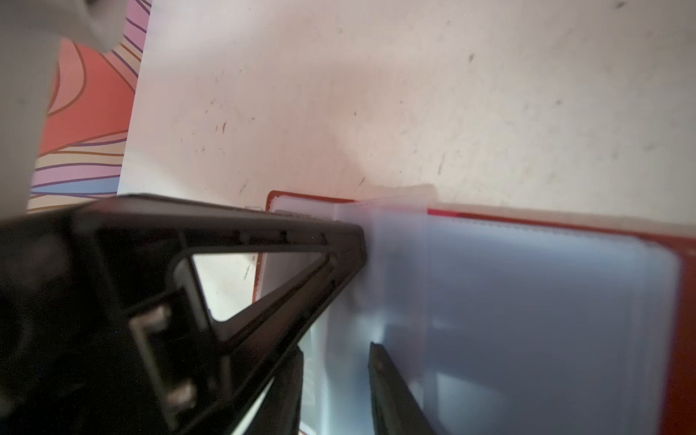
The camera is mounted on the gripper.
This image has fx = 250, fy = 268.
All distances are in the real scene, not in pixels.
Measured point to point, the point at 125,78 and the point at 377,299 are 54 cm apart.
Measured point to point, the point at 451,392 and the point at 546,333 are 3 cm apart.
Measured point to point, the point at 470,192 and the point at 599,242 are 3 cm apart.
